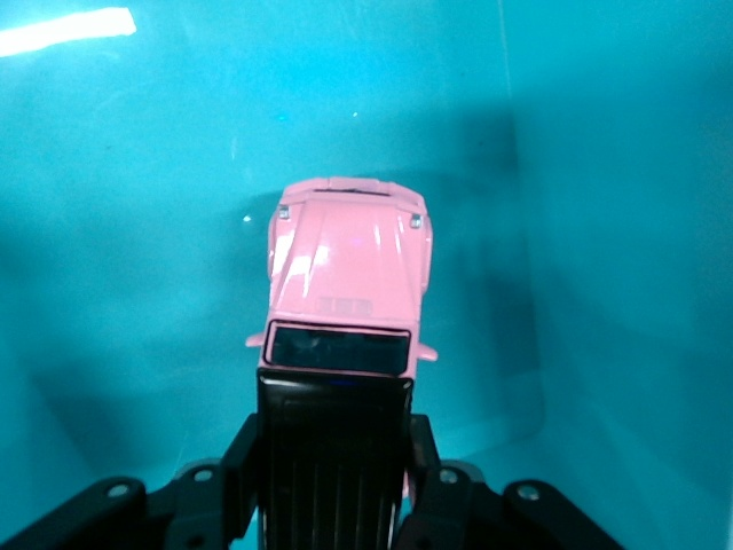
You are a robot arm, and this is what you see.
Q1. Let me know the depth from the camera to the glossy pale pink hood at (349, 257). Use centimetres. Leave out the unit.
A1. 14.0

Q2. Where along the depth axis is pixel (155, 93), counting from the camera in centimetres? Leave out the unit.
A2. 15.0

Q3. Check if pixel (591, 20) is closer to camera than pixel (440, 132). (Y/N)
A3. Y

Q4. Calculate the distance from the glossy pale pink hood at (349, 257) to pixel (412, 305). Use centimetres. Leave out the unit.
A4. 2.5

